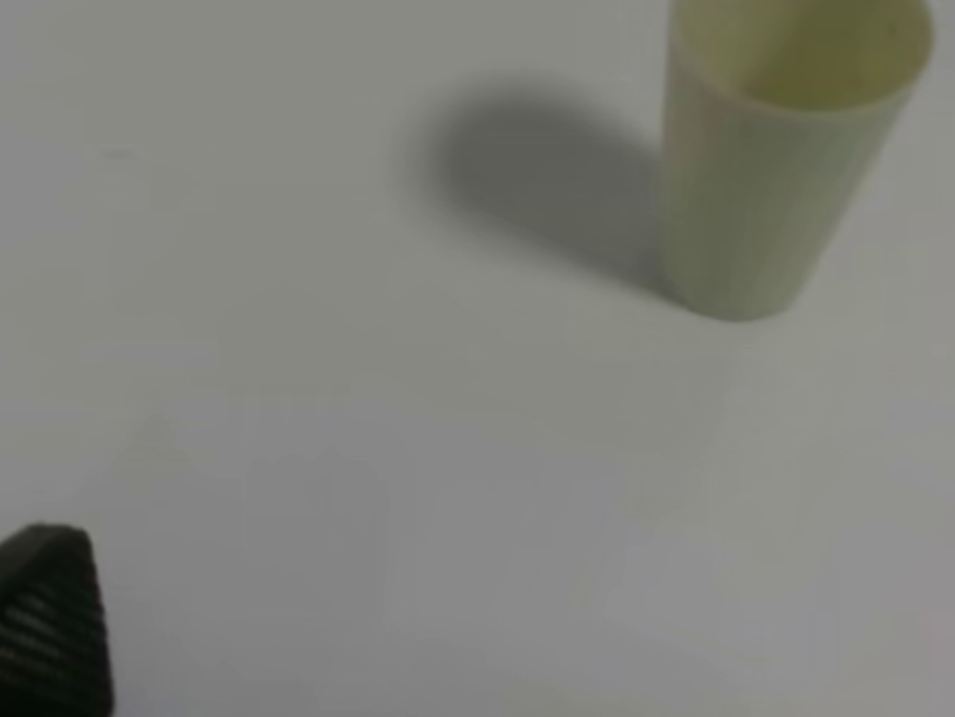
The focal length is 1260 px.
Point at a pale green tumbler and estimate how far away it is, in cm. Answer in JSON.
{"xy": [803, 34], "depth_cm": 33.8}
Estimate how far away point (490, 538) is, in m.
0.326
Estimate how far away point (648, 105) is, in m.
0.431
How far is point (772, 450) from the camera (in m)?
0.347
